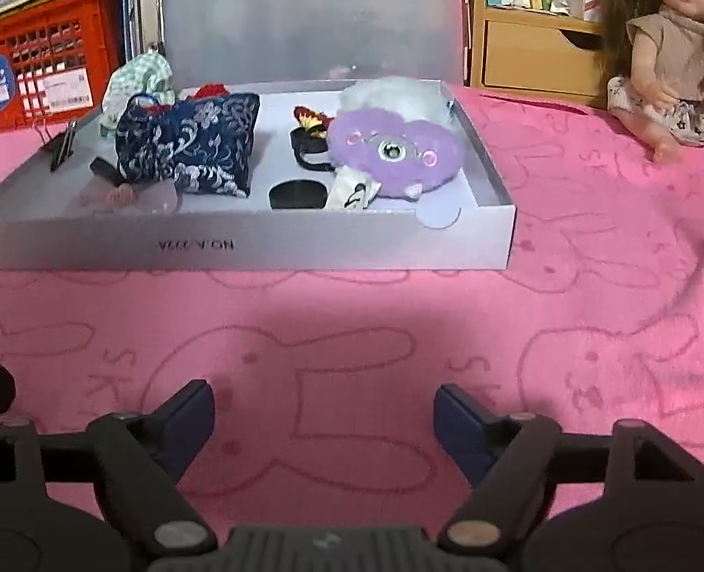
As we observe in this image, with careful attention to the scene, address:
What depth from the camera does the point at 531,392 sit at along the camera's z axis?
178mm

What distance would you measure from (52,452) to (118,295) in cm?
16.6

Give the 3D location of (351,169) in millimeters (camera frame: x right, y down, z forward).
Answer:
(0, -64, 269)

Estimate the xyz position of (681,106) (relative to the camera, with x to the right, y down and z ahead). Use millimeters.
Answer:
(318, -168, 382)

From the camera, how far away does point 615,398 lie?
0.174 m

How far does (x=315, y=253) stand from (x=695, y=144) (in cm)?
38.7

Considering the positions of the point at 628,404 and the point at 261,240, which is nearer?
the point at 628,404

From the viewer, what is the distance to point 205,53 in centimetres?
44.4

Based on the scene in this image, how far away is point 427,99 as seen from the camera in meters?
0.341

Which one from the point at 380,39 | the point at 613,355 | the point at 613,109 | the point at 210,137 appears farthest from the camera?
the point at 380,39

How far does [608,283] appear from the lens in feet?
0.754

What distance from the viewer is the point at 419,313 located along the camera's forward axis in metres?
0.214

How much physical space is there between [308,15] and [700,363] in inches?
17.20

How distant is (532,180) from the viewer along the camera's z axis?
1.046ft

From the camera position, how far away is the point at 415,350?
0.197 metres

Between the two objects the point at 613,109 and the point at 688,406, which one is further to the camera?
the point at 613,109

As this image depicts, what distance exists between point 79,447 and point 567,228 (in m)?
0.270

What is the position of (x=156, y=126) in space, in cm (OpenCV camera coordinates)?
(-12.5, -10.2, 29.3)

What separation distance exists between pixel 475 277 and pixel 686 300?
114 millimetres

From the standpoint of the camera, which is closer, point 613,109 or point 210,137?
point 210,137

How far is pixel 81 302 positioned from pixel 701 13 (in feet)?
1.763

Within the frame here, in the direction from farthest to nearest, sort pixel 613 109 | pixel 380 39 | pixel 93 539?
pixel 380 39 > pixel 613 109 > pixel 93 539

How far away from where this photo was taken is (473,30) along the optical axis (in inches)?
17.61
